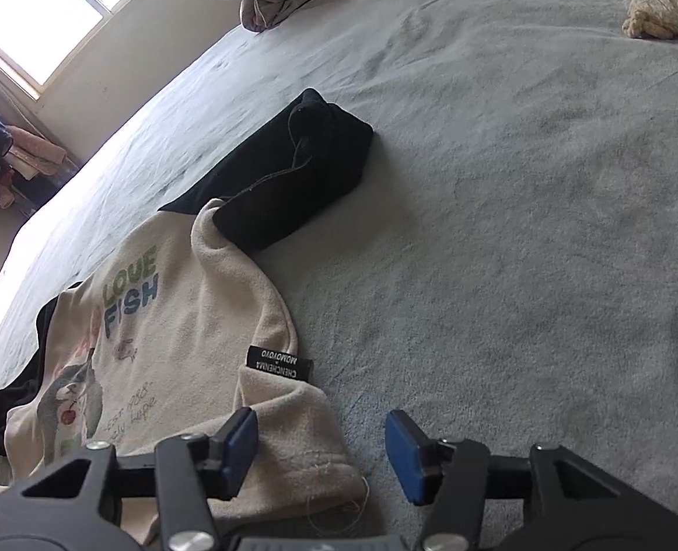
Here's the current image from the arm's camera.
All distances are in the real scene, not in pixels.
<question>Let me check the distance from the point at (608, 518) to the point at (585, 304).</question>
<answer>about 11.1 cm</answer>
<question>Estimate how far from the lens the point at (233, 284) is.</question>
<answer>about 27.1 cm</answer>
<question>Measure how far the point at (544, 73) and the point at (346, 226) are from each other.</question>
<answer>about 17.3 cm</answer>
<question>does the point at (585, 304) sit further than 30 cm away from the lens</question>
<answer>no</answer>
<question>What is the depth separation between the point at (429, 426) and the point at (544, 73), the farther of the two?</question>
<answer>about 9.1 cm</answer>
<question>Is the point at (592, 418) nearer the camera than the point at (608, 518), or is it the reverse?</question>
<answer>the point at (608, 518)</answer>
